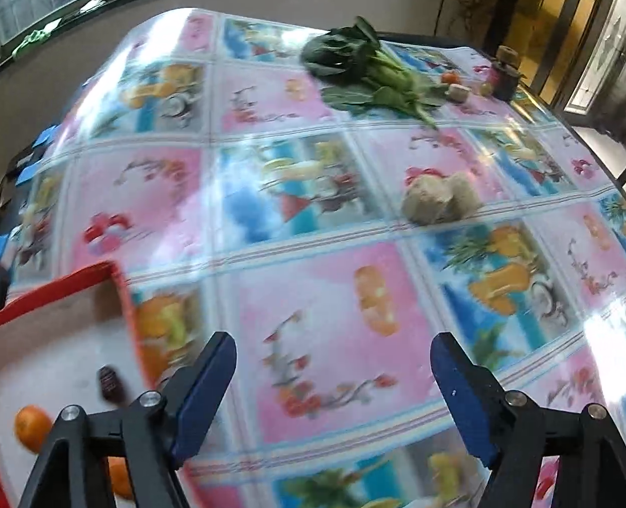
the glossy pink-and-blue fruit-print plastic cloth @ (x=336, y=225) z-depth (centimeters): 24.8
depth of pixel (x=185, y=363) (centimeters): 18.7
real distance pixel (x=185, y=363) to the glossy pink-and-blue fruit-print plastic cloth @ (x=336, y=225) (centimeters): 15.6
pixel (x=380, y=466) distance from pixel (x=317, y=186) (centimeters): 22.5
